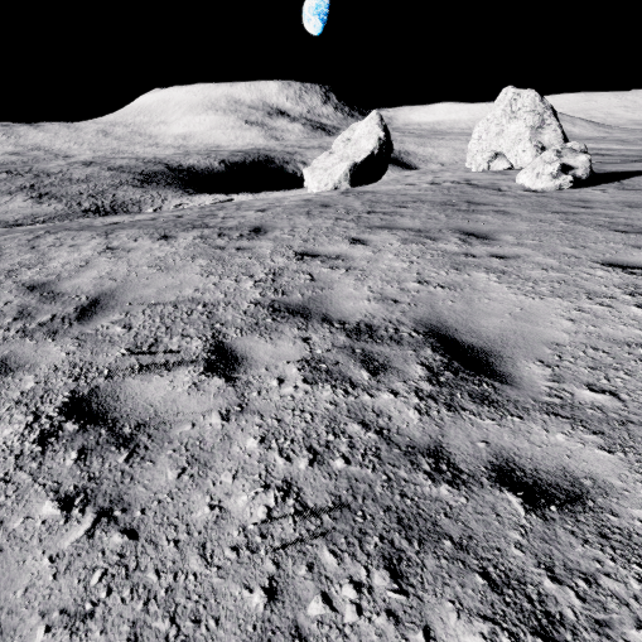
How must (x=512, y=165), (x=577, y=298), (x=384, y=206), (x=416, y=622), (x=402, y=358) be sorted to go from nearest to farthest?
(x=416, y=622) → (x=402, y=358) → (x=577, y=298) → (x=384, y=206) → (x=512, y=165)

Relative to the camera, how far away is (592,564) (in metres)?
1.71

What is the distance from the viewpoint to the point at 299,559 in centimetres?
177

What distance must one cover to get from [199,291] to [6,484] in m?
3.09

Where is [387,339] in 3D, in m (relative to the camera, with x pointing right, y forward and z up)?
(0.59, 3.59, -0.16)

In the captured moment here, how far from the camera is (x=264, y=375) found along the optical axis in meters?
3.15

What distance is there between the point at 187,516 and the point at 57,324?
3.32 m

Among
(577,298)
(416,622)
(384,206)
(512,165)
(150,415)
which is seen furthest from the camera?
(512,165)

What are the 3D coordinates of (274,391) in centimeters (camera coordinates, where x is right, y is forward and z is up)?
(-34, 294, -50)

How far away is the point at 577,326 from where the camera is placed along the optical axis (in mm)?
3608

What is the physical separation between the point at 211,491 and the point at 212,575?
1.50 feet

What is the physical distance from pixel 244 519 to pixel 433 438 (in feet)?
3.77

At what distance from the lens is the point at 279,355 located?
135 inches

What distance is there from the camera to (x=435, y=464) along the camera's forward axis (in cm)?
223

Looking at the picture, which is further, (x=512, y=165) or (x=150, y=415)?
(x=512, y=165)

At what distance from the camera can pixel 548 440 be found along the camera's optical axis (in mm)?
2357

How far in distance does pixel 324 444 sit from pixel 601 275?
13.4 ft

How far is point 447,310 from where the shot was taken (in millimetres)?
4066

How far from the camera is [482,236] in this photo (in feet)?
21.7

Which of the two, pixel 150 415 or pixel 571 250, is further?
pixel 571 250

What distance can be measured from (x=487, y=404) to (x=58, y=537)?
248cm

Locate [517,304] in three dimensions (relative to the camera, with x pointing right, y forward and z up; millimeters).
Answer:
(1975, 4093, 178)
